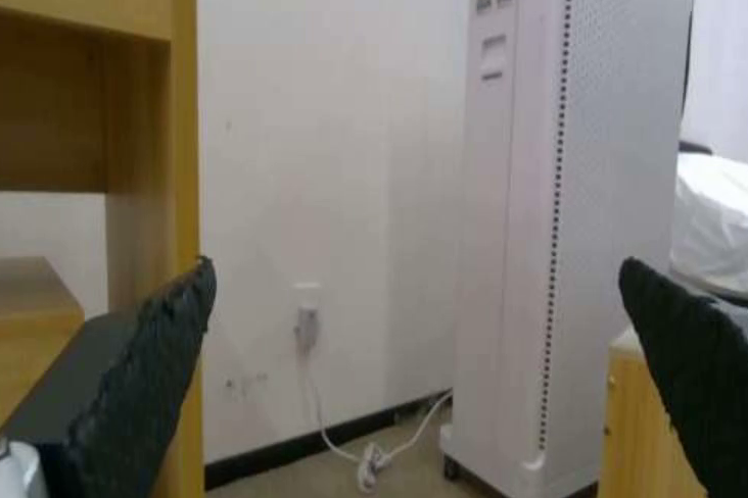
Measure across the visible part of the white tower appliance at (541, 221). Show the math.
Physical size: about 58.0 cm
Opposite edges: (459, 216), (669, 229)
Size in the image = sqrt((669 - 459)^2 + (229 - 216)^2) = 210 px
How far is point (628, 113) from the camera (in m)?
1.18
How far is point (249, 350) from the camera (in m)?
1.35
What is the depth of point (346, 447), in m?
1.54
